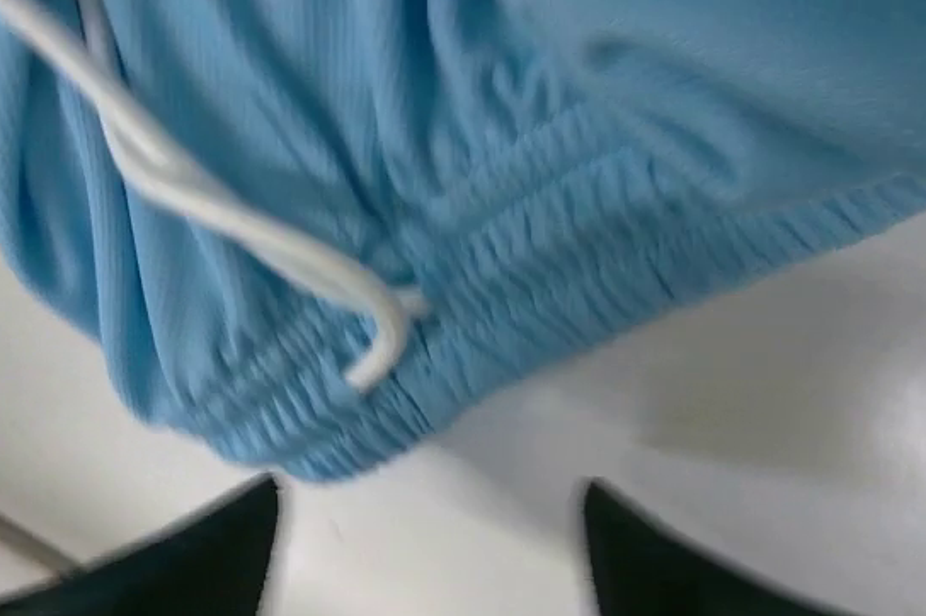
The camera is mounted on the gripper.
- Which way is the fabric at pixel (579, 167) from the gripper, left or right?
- Looks like right.
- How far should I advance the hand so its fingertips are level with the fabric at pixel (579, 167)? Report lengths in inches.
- Roughly 0.6 inches ahead of the tips.
